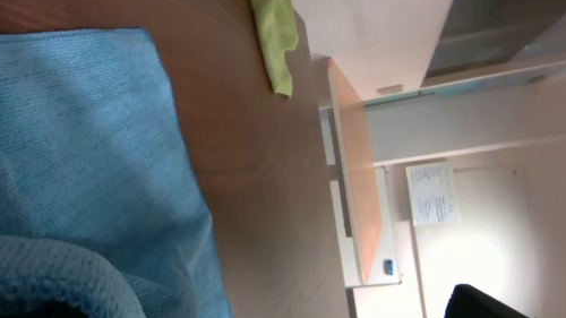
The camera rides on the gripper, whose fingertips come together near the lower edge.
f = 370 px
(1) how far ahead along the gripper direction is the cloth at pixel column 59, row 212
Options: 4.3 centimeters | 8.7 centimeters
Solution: 8.7 centimeters
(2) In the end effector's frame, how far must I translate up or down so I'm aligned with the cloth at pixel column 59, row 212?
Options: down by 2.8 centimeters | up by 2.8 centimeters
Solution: down by 2.8 centimeters
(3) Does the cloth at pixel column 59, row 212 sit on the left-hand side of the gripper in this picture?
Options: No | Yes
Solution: Yes
